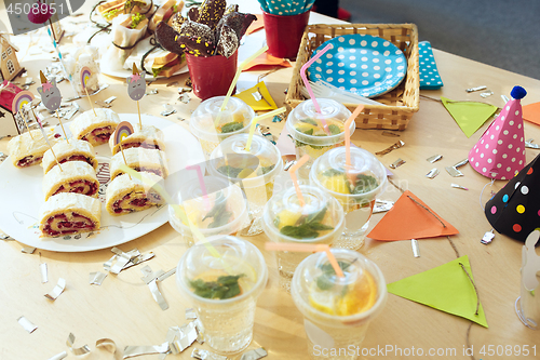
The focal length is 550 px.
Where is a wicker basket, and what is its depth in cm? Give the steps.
Pixel: (392, 98)
Edges: (301, 42), (419, 95)
Size in the image = sqrt((419 - 301)^2 + (95 - 42)^2) = 129 px
True size: about 24.0 cm
Distance from the camera = focal length * true size / size in the image = 550 * 24.0 / 129 = 102.3 cm
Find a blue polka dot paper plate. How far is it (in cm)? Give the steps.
Pixel: (360, 65)
Edges: (313, 63), (406, 67)
Size in the image = sqrt((406 - 313)^2 + (67 - 63)^2) = 93 px
True size: about 18.6 cm
Distance from the camera = focal length * true size / size in the image = 550 * 18.6 / 93 = 110.0 cm
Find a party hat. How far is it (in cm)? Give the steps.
Pixel: (502, 142)
Edges: (489, 177), (522, 88)
Size in the image = sqrt((522 - 489)^2 + (177 - 88)^2) = 95 px
True size: about 14.6 cm
Distance from the camera = focal length * true size / size in the image = 550 * 14.6 / 95 = 84.5 cm
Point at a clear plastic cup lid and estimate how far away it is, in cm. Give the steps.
Pixel: (338, 289)
Edges: (293, 281), (386, 290)
Size in the image = sqrt((386 - 293)^2 + (290 - 281)^2) = 93 px
True size: about 10.3 cm
Distance from the camera = focal length * true size / size in the image = 550 * 10.3 / 93 = 60.9 cm
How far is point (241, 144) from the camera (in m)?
0.802
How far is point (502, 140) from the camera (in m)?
0.831
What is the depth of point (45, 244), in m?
0.791
